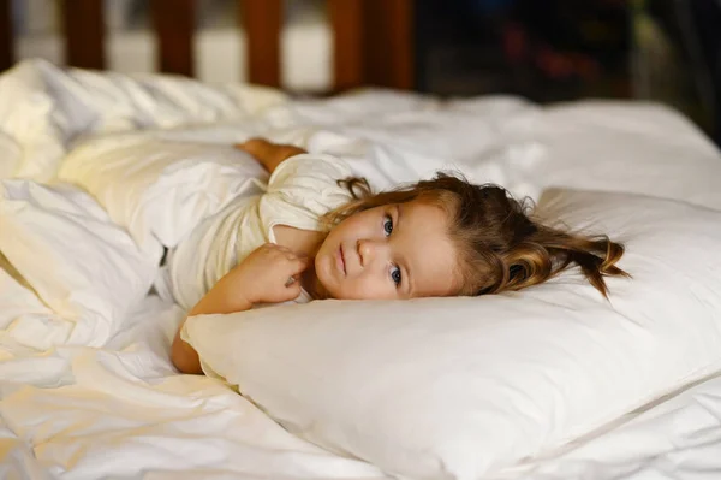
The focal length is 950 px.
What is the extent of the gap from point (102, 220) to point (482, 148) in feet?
2.50

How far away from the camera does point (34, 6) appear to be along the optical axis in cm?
231

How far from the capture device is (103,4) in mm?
2240

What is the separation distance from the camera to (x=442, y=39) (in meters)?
3.80

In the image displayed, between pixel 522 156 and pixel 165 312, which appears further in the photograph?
pixel 522 156

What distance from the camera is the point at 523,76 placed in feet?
12.2

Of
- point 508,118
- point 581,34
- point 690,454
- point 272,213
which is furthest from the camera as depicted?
point 581,34

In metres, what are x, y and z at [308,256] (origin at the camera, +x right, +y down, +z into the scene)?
(-0.07, 0.02, 1.24)

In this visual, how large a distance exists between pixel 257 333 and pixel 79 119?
0.79 m

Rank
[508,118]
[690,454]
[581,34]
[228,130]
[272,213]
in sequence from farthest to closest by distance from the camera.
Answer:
[581,34], [508,118], [228,130], [272,213], [690,454]

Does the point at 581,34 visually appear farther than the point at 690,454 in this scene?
Yes

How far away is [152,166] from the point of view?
4.50ft

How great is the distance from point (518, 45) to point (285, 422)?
2951 mm

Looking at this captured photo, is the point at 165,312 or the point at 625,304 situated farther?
the point at 165,312

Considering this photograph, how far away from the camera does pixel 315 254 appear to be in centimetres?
125

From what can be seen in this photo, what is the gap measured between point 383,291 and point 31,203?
1.62 ft

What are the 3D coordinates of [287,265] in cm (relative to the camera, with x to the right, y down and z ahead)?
(-9, 3, 114)

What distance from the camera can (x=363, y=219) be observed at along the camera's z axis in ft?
3.80

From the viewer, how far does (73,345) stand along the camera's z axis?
3.77 ft

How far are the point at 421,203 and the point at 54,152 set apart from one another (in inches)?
25.0

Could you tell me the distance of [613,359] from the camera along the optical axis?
995 millimetres

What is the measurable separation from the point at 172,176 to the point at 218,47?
1084 millimetres

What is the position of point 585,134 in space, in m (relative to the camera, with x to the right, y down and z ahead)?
(0.45, -0.21, 1.92)
